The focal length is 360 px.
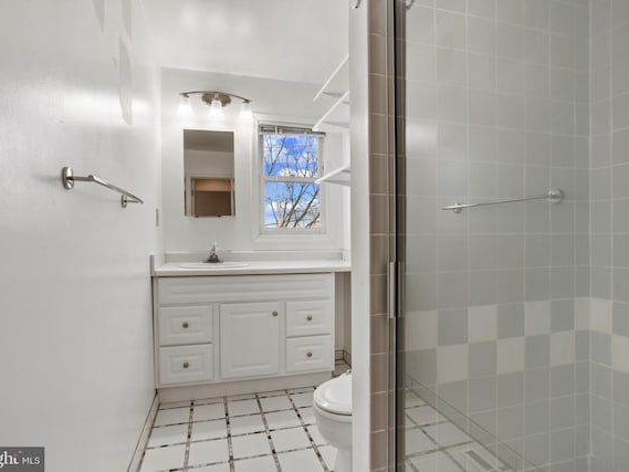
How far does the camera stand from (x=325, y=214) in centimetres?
325

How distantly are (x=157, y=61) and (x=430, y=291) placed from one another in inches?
108

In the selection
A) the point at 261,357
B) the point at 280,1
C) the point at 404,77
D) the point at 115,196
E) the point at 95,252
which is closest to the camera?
the point at 404,77

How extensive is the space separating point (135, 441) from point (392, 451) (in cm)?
129

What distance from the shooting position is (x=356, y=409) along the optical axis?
3.66 feet

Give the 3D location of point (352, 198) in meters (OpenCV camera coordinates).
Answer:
(0.12, -0.12, 1.12)

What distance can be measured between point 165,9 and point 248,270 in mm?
1652

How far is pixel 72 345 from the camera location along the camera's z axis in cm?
98

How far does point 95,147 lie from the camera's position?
47.7 inches

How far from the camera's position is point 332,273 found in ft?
8.66

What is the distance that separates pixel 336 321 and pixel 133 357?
5.88 feet

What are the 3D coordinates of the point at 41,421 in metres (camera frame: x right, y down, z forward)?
(-0.60, 0.41, 0.80)

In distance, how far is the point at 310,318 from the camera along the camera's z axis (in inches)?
103

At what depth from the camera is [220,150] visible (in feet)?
9.98

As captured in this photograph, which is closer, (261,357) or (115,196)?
(115,196)

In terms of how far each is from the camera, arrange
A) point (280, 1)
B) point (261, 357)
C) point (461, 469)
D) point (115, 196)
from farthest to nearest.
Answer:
1. point (261, 357)
2. point (280, 1)
3. point (115, 196)
4. point (461, 469)

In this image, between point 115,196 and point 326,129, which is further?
point 326,129

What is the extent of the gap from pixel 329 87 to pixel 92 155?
62.5 inches

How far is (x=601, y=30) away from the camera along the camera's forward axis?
569 millimetres

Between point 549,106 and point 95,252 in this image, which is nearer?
point 549,106

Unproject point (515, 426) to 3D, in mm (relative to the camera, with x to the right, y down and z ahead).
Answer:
(393, 371, 700)

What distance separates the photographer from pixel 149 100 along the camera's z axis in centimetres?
239

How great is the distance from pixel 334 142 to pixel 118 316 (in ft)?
7.65
